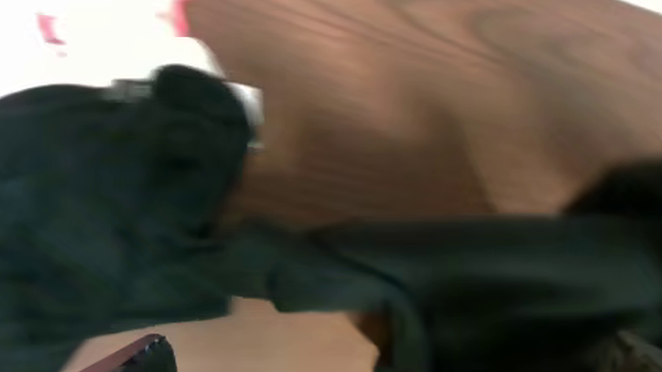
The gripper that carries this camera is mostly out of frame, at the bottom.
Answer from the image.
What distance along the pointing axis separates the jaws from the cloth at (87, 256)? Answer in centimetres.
The cloth at (87, 256) is 14.2cm ahead.
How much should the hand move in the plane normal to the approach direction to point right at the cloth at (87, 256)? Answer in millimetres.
The gripper should go 167mm left and 70mm down.
